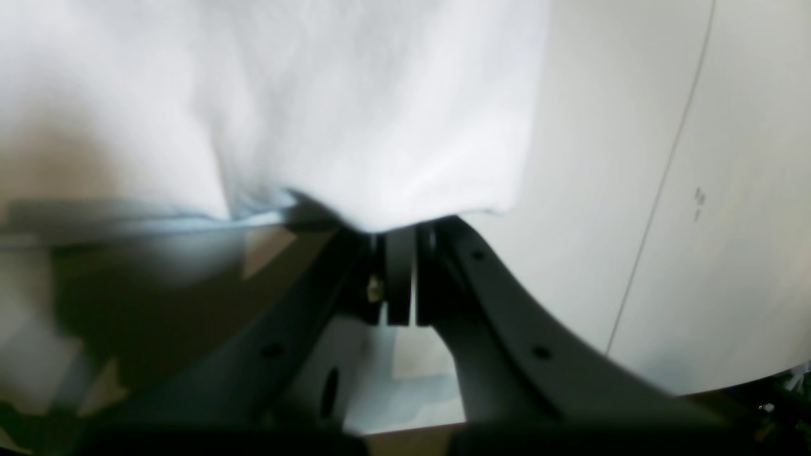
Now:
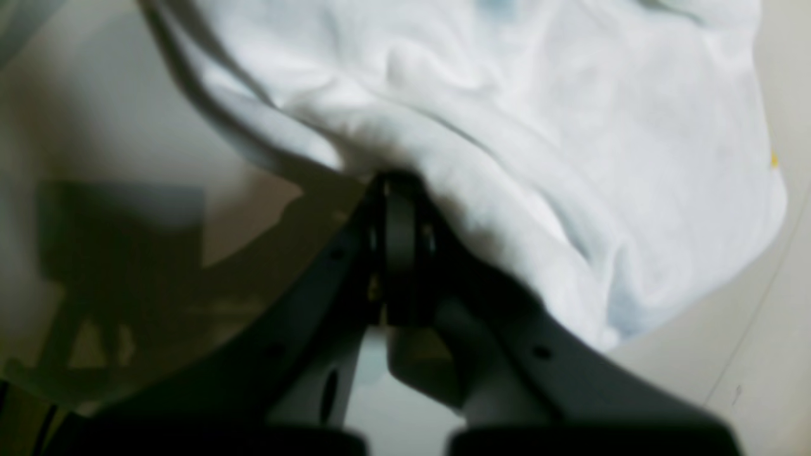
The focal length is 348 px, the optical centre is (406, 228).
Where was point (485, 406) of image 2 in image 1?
on the gripper
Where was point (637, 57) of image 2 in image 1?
out of view
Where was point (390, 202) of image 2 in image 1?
moved
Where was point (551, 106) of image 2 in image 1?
out of view
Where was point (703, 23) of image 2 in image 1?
out of view
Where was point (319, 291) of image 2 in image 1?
on the gripper
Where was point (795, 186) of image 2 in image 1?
out of view
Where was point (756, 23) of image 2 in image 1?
out of view
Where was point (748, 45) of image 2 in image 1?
out of view
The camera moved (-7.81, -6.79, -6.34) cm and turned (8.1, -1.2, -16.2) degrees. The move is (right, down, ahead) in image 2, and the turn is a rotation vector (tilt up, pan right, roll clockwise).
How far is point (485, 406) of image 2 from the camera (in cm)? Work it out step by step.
Match in image 1: it moves with the camera, so can't triangulate
Depth ≈ 7.1 cm
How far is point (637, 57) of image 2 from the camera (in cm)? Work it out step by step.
Match in image 1: out of view, so can't triangulate
Depth ≈ 14.3 cm
